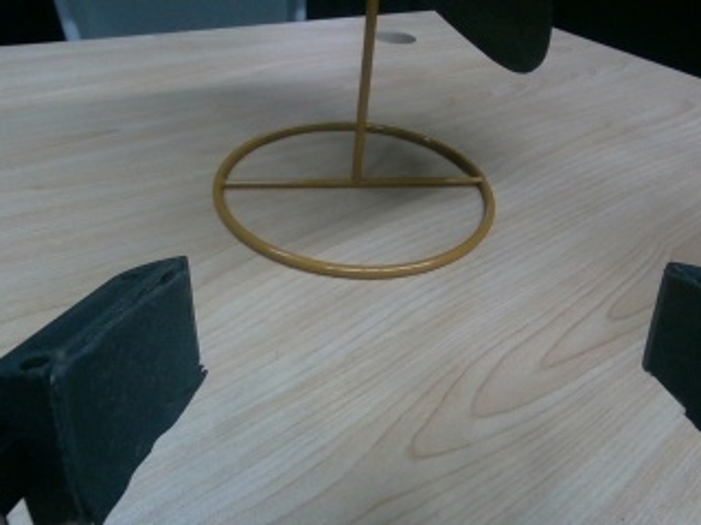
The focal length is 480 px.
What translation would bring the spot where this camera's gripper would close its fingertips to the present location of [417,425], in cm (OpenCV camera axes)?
(0.6, 4.9, 4.9)

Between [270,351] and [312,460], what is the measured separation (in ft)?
0.153

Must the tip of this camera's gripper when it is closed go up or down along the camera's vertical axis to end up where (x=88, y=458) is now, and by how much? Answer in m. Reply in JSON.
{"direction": "down", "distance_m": 0.019}

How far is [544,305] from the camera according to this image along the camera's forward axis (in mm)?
210

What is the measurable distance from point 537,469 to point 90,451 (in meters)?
0.135

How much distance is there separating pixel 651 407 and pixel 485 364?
63 millimetres

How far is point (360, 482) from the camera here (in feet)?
0.475

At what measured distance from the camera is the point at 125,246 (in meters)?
0.223

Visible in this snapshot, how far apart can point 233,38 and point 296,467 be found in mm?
451

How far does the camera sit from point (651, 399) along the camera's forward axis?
0.570ft

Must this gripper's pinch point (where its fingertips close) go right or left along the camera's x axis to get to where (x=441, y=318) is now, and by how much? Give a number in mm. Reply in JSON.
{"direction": "right", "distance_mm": 22}

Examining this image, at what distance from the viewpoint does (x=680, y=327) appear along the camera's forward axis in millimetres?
82

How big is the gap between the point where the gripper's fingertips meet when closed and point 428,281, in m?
0.108

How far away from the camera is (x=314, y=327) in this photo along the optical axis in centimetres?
19.2

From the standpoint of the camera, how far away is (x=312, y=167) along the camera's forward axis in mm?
290

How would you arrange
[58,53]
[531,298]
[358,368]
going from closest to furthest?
1. [358,368]
2. [531,298]
3. [58,53]

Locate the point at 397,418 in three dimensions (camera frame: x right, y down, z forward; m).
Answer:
(0.016, 0.054, 0.162)

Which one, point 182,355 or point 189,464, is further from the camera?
point 189,464

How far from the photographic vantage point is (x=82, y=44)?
1.433 ft

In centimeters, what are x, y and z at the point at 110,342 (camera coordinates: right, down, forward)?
(-3.3, 1.1, 6.8)

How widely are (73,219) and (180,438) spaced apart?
0.455ft

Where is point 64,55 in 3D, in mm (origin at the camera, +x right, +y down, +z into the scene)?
(-241, -175, 411)

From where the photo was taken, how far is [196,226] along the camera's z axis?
0.783 feet

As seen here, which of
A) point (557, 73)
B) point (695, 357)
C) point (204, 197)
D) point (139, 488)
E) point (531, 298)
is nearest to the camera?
point (695, 357)

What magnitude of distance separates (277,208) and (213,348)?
0.095 meters

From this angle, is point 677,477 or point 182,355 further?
point 677,477

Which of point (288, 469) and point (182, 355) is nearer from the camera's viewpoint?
point (182, 355)
